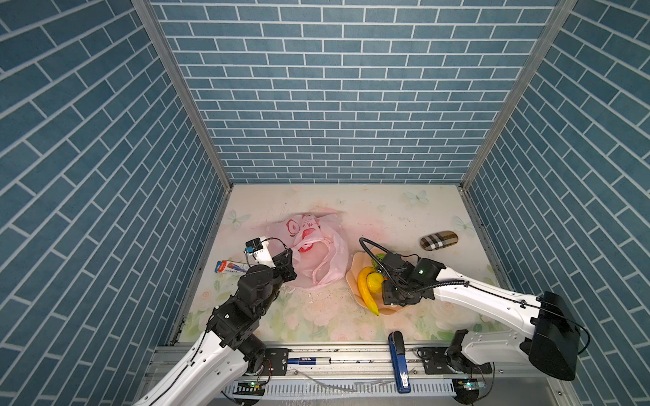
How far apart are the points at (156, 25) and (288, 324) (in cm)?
100.2
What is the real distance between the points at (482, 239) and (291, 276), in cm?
85.5
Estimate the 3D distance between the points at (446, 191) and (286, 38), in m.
0.943
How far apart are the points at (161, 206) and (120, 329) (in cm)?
35.0
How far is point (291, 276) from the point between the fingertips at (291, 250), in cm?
10.9
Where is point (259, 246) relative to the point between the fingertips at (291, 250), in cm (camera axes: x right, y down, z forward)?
-6.3, -3.1, -10.5
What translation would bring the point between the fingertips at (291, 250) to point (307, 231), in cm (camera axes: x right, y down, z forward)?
3.1, -4.4, 14.9
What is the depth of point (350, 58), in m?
0.822
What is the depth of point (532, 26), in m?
0.766
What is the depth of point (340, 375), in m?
0.737
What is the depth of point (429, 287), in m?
0.541
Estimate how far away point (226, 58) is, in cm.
82.8
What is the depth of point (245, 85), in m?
0.892
